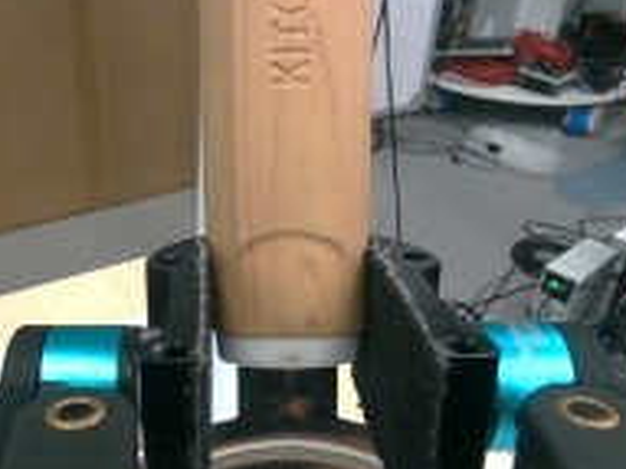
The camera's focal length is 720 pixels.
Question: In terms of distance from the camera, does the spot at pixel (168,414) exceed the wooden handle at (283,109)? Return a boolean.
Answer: False

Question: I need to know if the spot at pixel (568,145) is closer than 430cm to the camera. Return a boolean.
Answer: True

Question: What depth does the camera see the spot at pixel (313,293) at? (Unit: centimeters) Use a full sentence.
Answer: Relative to the camera, the spot at pixel (313,293) sits at a depth of 10.4cm.

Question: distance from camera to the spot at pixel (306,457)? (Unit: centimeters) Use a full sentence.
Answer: The camera's distance to the spot at pixel (306,457) comes out to 9.7cm.

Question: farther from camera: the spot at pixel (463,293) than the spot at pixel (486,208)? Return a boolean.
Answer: False

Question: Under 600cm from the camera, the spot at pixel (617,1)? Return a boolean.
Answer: True

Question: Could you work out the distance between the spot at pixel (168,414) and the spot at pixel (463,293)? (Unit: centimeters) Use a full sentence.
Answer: The direct distance between the spot at pixel (168,414) and the spot at pixel (463,293) works out to 180.8cm.

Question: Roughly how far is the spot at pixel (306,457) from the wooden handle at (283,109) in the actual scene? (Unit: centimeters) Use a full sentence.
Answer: The Euclidean distance from the spot at pixel (306,457) to the wooden handle at (283,109) measures 4.8cm.

